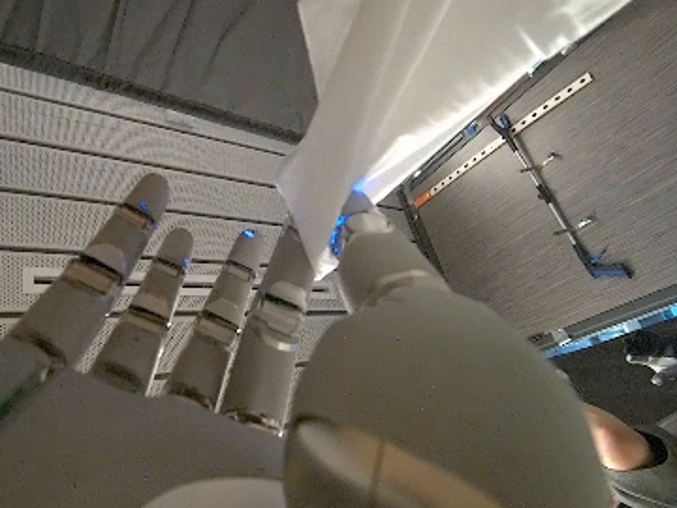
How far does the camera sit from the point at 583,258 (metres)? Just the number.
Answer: 2.012
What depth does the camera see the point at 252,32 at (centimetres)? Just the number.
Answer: 69.3
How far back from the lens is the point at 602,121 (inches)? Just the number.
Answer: 78.5
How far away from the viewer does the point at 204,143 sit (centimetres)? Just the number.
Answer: 177.0
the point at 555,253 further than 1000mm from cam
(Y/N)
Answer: Y
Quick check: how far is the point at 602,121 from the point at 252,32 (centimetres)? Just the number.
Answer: 173.8
